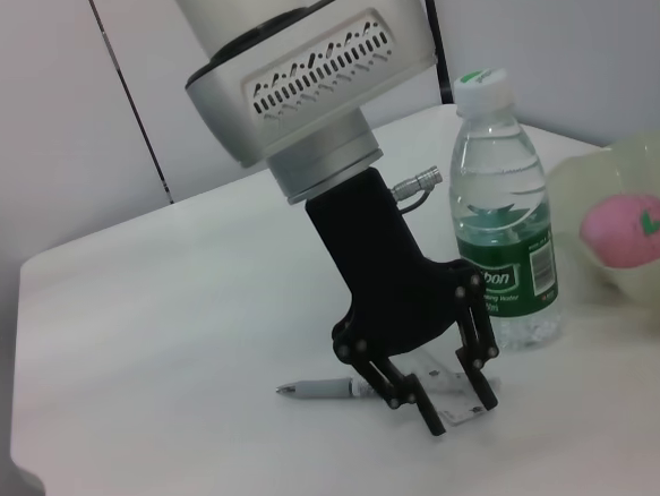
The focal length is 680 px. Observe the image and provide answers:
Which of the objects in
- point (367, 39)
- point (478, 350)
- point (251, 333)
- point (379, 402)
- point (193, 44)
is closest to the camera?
point (367, 39)

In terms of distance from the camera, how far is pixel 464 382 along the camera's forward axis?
0.43 m

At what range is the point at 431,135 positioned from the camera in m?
0.88

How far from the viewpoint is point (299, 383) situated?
46.8 cm

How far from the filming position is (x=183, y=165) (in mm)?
912

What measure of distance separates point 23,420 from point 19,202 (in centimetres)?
37.7

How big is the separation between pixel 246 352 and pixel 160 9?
1.598 ft

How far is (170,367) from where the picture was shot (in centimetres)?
54.5

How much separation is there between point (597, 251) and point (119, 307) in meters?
0.43

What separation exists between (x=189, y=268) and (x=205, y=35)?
415mm

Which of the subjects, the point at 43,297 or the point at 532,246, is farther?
the point at 43,297

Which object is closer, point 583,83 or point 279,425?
point 279,425

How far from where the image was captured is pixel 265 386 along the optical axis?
0.49 meters

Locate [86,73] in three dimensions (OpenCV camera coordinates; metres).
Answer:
(-0.289, -0.208, 0.826)

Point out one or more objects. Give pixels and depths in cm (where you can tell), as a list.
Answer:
- water bottle [503,249]
- pink peach [631,227]: 45.8 cm

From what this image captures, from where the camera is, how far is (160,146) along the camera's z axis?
2.930 feet

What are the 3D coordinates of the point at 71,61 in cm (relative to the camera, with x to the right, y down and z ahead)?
(-30.2, -21.9, 81.5)

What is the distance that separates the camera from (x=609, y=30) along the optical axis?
647 millimetres
